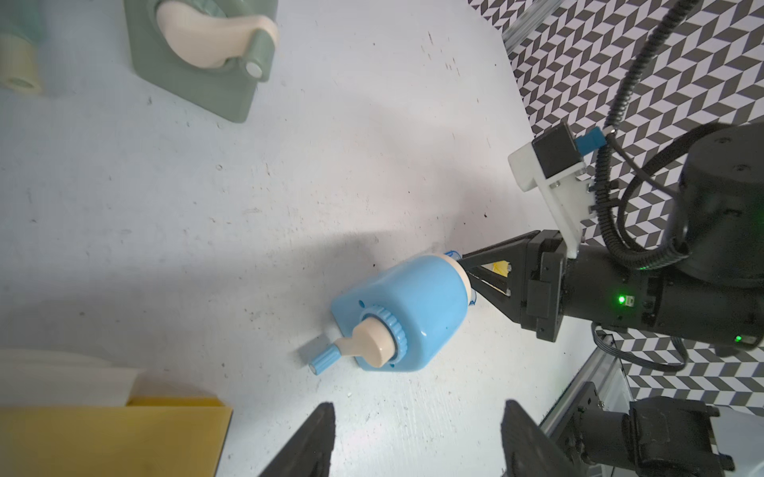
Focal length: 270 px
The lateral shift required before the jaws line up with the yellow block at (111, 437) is 10.6 centimeters left.
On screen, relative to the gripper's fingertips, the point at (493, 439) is lower.
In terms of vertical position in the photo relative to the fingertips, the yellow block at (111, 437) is further down.
